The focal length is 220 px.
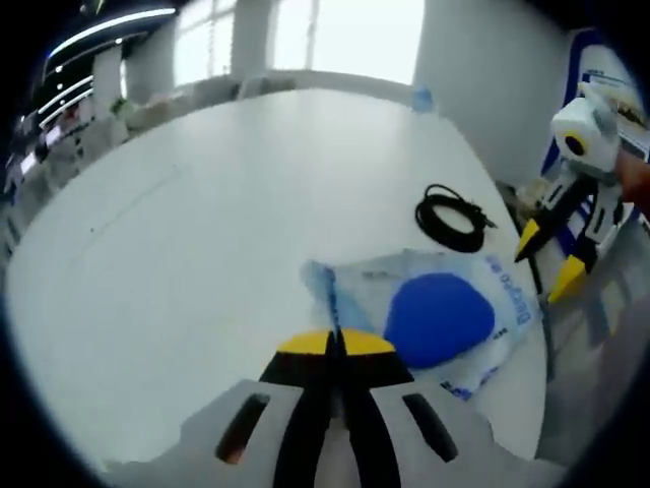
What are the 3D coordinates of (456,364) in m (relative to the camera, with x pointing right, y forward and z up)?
(0.089, 0.118, -0.091)

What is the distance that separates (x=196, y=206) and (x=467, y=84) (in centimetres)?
223.6

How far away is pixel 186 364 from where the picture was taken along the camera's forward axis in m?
0.103

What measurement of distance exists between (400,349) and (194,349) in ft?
0.462

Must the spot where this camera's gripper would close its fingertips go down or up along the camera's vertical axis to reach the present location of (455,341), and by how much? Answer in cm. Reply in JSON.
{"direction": "down", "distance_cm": 2.5}

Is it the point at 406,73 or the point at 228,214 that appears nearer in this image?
the point at 228,214

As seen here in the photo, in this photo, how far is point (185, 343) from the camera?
0.114 metres

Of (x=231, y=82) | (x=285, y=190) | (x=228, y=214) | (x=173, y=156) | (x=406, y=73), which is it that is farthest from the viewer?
(x=231, y=82)

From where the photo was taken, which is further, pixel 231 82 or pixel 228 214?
pixel 231 82

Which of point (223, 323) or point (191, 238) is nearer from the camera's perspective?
point (223, 323)

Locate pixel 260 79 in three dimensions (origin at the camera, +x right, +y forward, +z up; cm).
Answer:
(-46.1, 103.1, 100.3)

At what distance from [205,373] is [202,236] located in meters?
0.136

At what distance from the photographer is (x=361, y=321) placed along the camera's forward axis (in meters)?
0.135

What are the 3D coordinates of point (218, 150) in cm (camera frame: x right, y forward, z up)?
(-22.4, 35.4, 17.2)

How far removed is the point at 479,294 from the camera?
0.528 ft

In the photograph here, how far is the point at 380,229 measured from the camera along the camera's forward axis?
226mm

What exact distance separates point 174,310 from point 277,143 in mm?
354

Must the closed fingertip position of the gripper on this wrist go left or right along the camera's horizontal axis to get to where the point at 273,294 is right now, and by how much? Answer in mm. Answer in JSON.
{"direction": "left", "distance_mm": 43}

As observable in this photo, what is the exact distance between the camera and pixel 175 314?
12.7 centimetres

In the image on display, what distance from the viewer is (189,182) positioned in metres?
0.263

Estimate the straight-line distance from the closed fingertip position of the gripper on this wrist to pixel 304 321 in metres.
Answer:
0.028

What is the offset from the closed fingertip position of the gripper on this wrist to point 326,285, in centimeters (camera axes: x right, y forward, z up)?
(-0.2, 2.2, 1.9)

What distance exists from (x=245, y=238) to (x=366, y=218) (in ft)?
0.427

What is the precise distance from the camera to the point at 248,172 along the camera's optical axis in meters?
0.292

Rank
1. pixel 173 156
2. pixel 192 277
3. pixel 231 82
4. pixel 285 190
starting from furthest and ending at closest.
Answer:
pixel 231 82 > pixel 173 156 > pixel 285 190 > pixel 192 277

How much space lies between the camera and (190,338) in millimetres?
117

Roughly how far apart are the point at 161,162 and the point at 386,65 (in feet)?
7.130
